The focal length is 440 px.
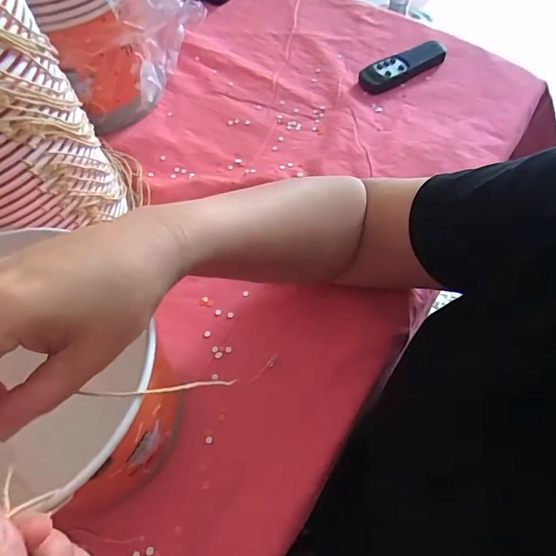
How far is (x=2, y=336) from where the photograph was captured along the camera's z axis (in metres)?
0.163

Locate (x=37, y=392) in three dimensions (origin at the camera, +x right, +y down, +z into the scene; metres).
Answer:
(-0.106, 0.050, 0.193)

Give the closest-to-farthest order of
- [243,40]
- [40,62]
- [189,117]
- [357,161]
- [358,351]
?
[40,62], [358,351], [357,161], [189,117], [243,40]

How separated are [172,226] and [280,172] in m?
0.260

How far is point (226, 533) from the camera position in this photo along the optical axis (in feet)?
1.024

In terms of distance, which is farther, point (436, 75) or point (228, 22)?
point (228, 22)

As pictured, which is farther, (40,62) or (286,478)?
(286,478)

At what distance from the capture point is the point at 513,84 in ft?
1.732

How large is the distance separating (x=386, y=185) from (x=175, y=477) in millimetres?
273

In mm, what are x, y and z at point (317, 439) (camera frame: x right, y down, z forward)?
(31, 126, 345)

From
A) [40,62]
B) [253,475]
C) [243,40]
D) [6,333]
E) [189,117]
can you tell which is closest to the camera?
[6,333]

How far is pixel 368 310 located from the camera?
380 mm

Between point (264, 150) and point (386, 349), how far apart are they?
0.829 ft

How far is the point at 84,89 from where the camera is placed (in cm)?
45.1

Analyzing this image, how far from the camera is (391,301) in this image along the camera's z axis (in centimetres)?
38.1

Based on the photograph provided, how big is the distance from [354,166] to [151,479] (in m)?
0.343

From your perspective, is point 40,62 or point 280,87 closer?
point 40,62

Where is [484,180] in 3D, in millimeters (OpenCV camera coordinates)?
(134, -63, 286)

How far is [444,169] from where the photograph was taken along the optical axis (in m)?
0.455

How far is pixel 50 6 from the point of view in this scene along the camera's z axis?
0.374 metres

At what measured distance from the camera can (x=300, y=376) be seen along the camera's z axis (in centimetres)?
35.9

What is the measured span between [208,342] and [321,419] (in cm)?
11.3

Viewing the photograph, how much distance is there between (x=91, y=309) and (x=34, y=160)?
0.173 metres
